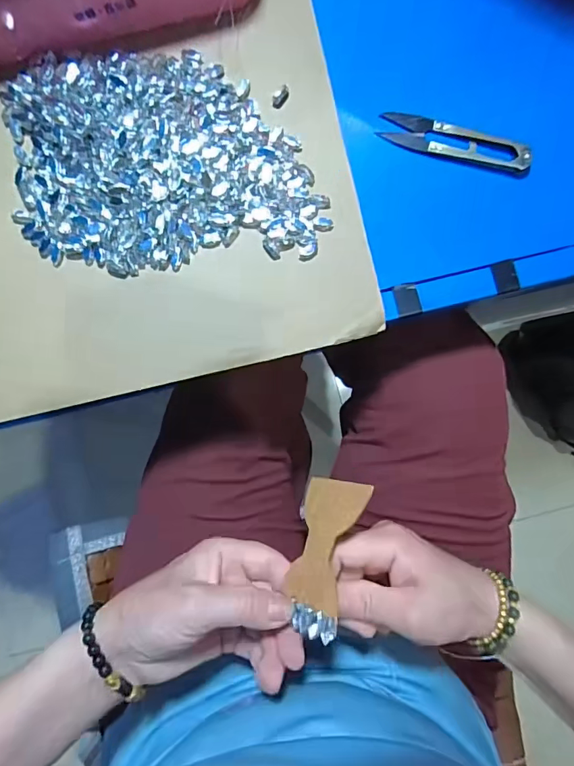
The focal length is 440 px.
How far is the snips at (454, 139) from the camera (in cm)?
29.7
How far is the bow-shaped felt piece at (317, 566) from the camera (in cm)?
24.8
